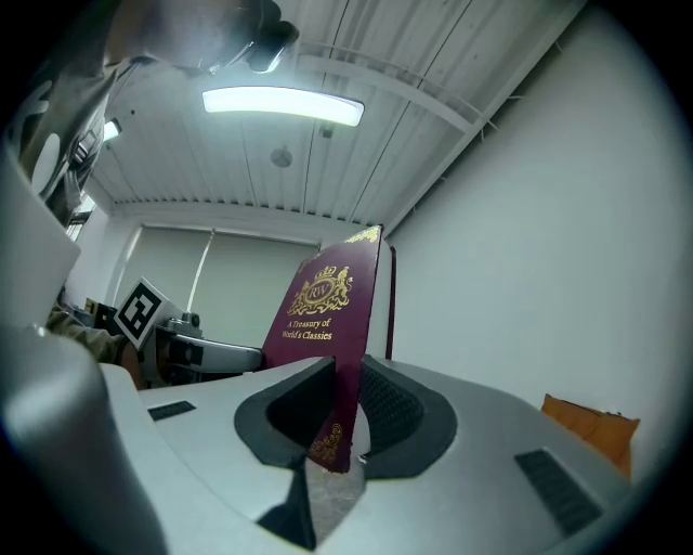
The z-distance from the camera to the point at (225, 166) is 143 cm.
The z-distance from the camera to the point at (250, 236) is 222 cm.
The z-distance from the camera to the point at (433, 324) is 147 cm.
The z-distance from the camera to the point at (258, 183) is 175 cm.
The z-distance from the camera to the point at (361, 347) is 11 cm.
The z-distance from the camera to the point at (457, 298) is 124 cm.
